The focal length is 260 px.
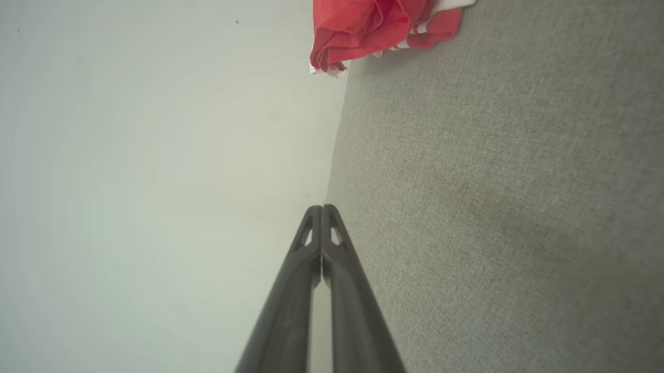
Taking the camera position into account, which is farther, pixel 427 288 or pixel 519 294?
pixel 427 288

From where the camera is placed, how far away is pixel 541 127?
0.417ft

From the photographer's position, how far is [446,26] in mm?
168

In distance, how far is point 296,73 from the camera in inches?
21.82

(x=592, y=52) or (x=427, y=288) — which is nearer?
(x=592, y=52)

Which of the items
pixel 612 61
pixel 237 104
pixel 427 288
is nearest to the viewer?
pixel 612 61

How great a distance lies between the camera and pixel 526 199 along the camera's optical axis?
132 mm

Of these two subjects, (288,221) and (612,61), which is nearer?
(612,61)

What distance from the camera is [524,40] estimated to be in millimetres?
138

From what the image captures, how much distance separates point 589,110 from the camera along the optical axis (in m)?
0.109

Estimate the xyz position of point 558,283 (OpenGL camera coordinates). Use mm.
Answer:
(106, -47, -115)

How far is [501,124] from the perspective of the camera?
14.7 centimetres

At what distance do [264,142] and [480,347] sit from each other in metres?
0.556

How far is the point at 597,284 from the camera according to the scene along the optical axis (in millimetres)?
101

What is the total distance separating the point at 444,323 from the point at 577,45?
0.176 m

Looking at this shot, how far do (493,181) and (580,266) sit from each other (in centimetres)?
5.8

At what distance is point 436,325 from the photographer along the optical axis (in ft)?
0.587

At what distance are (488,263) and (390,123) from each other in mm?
161

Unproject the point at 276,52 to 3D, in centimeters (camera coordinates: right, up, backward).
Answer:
(-11.4, 27.5, -53.0)

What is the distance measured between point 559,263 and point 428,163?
10.7 cm

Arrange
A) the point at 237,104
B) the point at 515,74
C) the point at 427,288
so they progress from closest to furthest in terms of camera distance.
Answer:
the point at 515,74 → the point at 427,288 → the point at 237,104

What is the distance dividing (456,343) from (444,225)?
77mm

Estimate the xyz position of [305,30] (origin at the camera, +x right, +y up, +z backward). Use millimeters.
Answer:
(-53, 315, -521)
